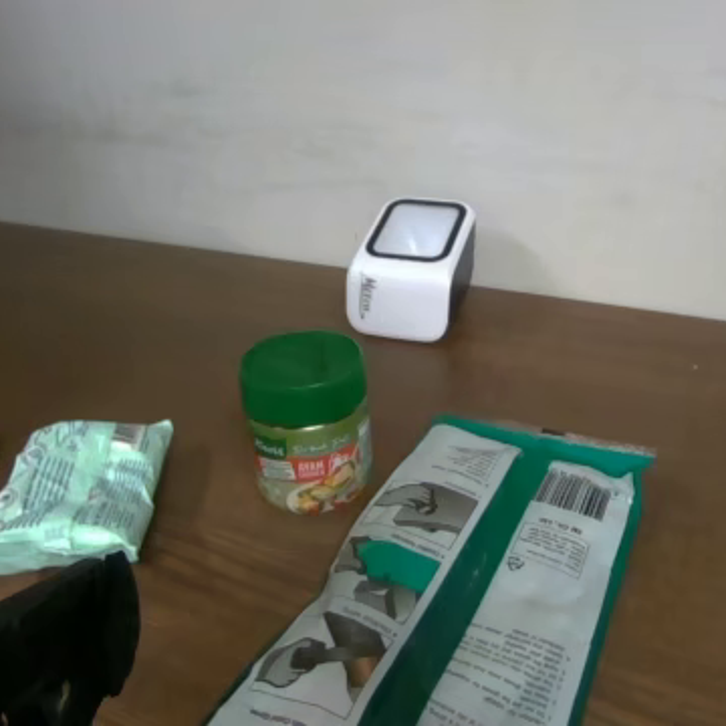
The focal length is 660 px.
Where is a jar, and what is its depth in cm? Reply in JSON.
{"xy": [301, 366], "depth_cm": 34.0}
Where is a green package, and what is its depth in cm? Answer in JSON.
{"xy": [69, 513], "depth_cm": 31.6}
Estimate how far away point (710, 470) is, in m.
0.400
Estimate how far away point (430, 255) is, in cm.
54.5
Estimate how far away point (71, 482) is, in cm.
34.1
